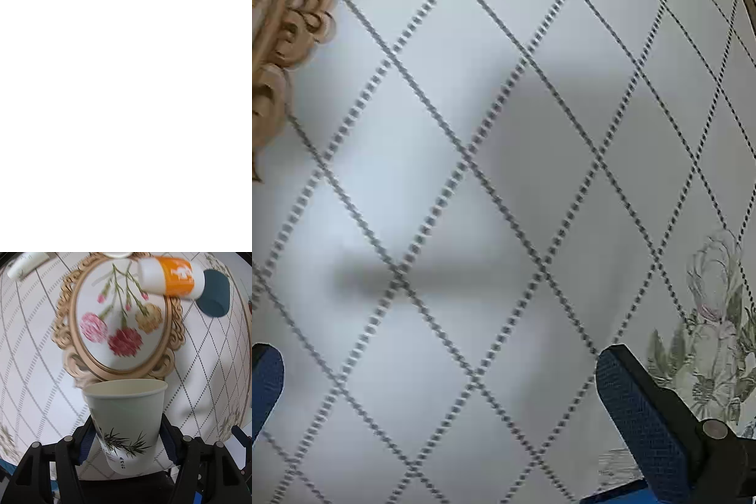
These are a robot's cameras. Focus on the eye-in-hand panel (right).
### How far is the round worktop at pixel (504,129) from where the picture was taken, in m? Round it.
0.17 m

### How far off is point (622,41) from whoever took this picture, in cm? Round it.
18 cm

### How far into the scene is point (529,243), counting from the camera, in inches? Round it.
7 in

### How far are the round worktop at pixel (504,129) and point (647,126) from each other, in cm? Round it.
8 cm

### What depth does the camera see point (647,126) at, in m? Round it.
0.19 m

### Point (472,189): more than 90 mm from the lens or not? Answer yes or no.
yes

